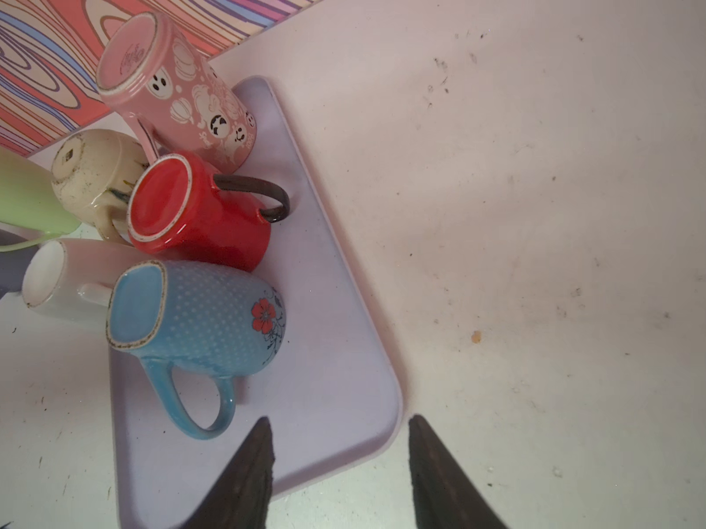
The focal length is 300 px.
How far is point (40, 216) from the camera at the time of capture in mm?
361

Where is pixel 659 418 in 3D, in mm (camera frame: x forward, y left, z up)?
(166, -159, -75)

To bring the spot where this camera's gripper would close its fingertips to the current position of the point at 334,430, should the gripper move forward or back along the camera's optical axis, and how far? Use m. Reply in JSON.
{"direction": "forward", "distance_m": 0.119}

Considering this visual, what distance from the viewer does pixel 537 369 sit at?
0.615 feet

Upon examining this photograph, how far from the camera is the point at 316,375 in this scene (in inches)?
8.97

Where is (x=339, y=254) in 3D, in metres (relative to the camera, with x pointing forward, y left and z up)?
(0.250, 0.013, 0.008)

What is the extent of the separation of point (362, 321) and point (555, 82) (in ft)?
0.732

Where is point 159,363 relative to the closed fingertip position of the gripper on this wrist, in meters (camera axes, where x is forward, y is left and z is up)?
(0.076, 0.109, -0.005)

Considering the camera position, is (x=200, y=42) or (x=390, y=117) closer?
(x=390, y=117)

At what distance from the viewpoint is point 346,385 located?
21.8cm

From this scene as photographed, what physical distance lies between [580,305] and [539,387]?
0.174 feet

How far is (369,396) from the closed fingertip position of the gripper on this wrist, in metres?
0.124

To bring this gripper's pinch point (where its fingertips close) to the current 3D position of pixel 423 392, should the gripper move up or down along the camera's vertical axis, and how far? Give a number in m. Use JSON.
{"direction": "down", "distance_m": 0.031}

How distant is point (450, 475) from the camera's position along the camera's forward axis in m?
0.069

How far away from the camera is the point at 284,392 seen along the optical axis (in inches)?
9.16

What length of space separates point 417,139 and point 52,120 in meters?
0.676

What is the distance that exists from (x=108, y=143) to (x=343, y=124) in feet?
0.771

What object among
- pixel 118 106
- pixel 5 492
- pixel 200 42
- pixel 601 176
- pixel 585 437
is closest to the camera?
pixel 585 437

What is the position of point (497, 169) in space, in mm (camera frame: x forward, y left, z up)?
(228, -107, 66)

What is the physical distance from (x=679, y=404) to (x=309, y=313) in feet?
0.727

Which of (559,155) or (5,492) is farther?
(5,492)

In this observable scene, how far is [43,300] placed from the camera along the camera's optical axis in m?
0.204

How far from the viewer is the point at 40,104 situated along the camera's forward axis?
47.9 cm

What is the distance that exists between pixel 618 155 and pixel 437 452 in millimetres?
227

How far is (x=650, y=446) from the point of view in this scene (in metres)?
0.164

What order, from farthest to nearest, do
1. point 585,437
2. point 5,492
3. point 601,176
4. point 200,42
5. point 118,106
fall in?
point 200,42 > point 5,492 > point 118,106 > point 601,176 > point 585,437
